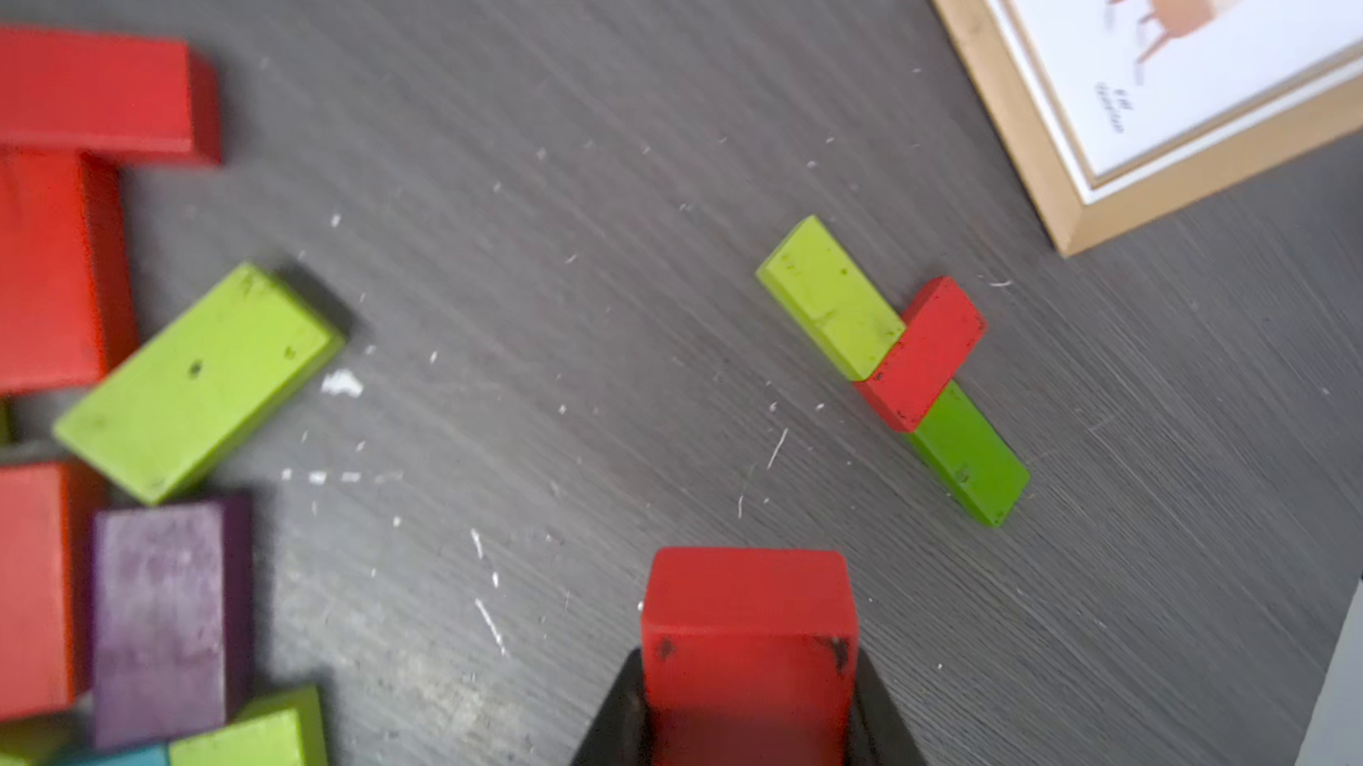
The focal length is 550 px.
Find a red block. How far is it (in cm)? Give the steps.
Position in the image: (117, 99)
Endpoints: (101, 156), (112, 35)
Apparent span = √((112 - 101)² + (156 - 35)²) = 121 px
Real span ≈ 3.1 cm
Depth = focal length × real span / apparent span = 550 × 3.1 / 121 = 14.1 cm
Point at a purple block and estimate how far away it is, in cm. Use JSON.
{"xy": [172, 554], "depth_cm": 15.0}
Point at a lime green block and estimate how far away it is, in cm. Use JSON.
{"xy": [177, 407], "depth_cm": 15.0}
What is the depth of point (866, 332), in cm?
22.1
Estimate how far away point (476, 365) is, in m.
0.19
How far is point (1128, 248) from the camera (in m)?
0.29
